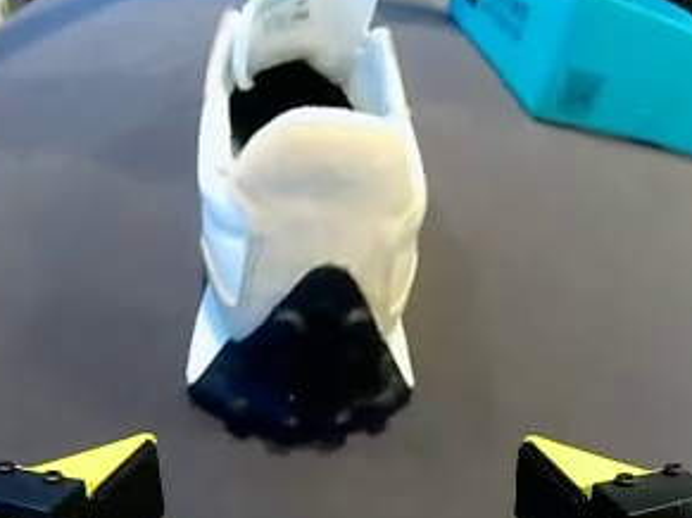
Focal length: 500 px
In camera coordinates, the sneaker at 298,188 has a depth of 133 millimetres.
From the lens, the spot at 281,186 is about 133 millimetres away.
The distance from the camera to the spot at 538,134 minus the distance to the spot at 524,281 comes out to 147 millimetres.
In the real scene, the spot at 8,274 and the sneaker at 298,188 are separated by 189 millimetres, point to point.
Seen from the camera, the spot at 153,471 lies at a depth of 111 millimetres.
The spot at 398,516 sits 169 millimetres from the camera.
